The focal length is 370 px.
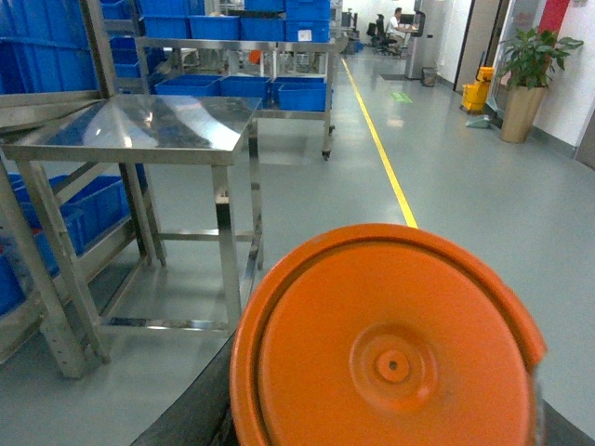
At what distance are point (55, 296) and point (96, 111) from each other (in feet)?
1.910

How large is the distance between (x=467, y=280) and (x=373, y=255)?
0.69 inches

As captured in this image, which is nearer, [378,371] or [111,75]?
[378,371]

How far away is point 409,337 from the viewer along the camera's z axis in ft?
0.225

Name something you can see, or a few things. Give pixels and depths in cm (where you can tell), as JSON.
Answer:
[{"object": "bare steel table", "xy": [138, 130]}, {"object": "orange cap", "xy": [390, 359], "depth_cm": 6.9}]

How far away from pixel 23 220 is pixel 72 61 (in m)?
0.621

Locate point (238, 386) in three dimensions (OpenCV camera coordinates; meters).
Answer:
(-0.011, 0.027, 0.065)

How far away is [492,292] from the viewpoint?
67 millimetres

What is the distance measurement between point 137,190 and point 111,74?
1.477ft

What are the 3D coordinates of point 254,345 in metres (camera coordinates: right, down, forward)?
(-0.009, 0.021, 0.067)

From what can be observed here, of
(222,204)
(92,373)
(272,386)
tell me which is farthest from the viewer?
(92,373)

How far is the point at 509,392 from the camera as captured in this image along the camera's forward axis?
65mm

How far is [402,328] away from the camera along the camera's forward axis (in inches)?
2.70

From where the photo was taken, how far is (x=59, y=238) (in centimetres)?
101.1

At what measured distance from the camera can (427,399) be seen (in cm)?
6.7

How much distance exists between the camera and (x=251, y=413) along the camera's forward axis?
0.064 m

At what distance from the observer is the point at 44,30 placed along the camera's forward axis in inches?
44.09

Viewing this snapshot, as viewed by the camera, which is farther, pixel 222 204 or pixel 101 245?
pixel 101 245
